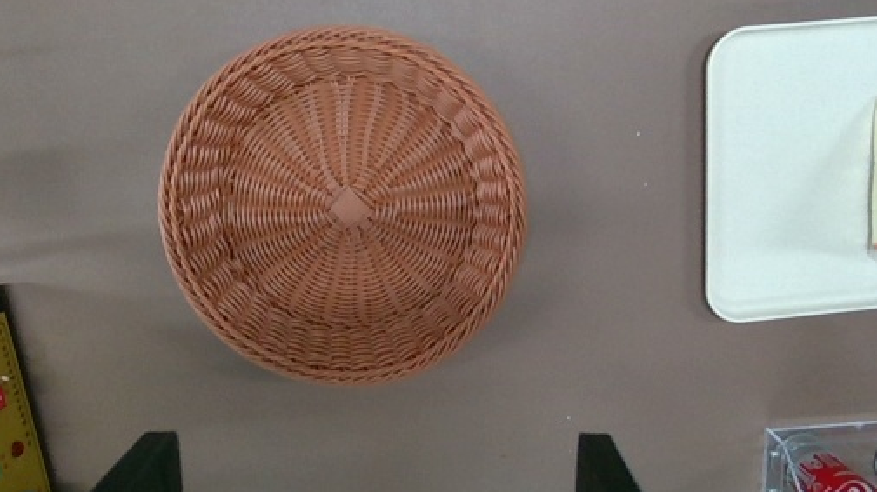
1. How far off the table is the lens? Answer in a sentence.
The camera is 0.590 m above the table.
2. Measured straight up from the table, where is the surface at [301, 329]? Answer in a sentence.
Relative to the table, the height of the surface at [301, 329] is 0.024 m.
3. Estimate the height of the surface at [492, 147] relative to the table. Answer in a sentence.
Relative to the table, the height of the surface at [492, 147] is 0.051 m.
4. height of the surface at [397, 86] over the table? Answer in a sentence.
Relative to the table, the height of the surface at [397, 86] is 0.016 m.
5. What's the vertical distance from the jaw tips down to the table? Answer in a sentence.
The fingertips are 0.440 m off the table.
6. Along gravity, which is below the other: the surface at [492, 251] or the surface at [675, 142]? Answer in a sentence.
The one that's lower is the surface at [675, 142].
